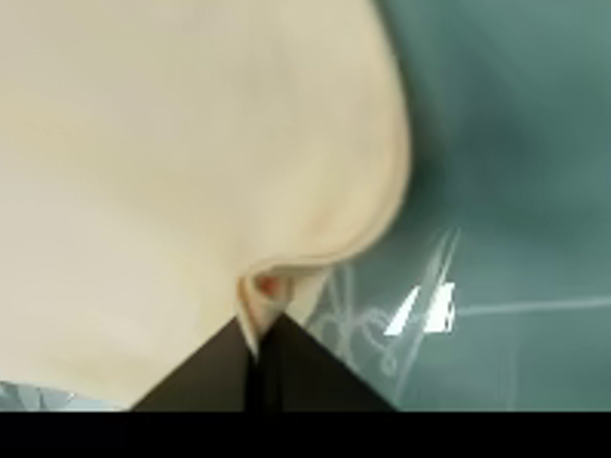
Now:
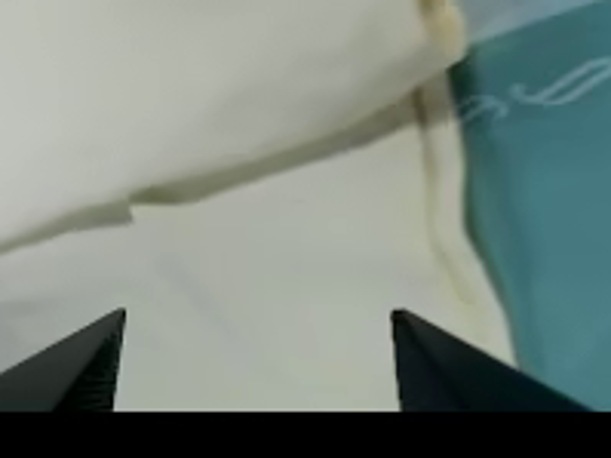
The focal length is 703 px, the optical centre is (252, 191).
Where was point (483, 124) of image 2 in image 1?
moved
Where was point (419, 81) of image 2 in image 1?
moved
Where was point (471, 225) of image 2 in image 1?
moved
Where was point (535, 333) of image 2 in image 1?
moved
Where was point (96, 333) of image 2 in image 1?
on the gripper
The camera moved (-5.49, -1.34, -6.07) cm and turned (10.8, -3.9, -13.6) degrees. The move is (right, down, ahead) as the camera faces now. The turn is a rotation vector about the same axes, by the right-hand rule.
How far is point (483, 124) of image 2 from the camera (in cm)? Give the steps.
In image 1: it moved, so can't triangulate
Depth by eye ≈ 21.9 cm
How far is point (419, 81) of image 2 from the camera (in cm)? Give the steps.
In image 1: it moved, so can't triangulate
Depth by eye ≈ 23.0 cm
